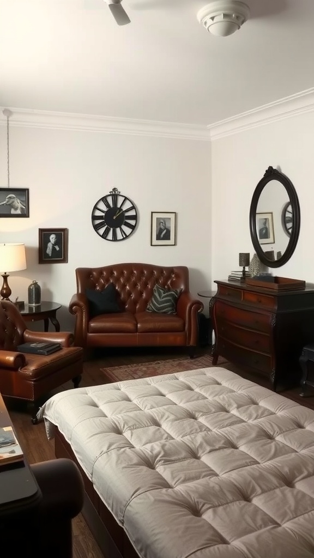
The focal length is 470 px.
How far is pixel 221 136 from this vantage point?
6211 millimetres

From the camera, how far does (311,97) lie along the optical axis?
4570mm

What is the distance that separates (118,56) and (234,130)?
2676 millimetres

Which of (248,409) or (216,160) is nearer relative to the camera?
(248,409)

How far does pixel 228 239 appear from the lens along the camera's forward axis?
20.3 ft

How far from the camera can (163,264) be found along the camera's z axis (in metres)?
6.36

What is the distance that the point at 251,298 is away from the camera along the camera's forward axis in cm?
468

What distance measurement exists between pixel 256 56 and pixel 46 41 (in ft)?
5.11

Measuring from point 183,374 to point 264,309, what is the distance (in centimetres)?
147

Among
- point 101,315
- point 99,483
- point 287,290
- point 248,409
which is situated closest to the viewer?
point 99,483

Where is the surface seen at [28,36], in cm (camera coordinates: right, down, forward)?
(-87, -165, 317)

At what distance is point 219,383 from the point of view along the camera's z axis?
10.3 ft

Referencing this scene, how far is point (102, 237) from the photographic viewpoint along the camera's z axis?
235 inches

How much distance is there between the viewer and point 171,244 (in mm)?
6352

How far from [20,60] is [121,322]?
284 cm

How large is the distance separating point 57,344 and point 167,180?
9.73ft

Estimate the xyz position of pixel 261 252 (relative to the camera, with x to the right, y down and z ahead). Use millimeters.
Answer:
(1222, -316, 5449)

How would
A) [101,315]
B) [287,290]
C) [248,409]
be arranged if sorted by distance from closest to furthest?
[248,409] → [287,290] → [101,315]

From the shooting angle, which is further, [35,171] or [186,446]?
[35,171]

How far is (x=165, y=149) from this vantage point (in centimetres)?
621

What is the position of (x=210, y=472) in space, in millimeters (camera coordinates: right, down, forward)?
(232, 845, 2035)

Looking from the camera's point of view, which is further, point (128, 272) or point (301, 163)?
point (128, 272)

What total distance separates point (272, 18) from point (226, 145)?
3.25m
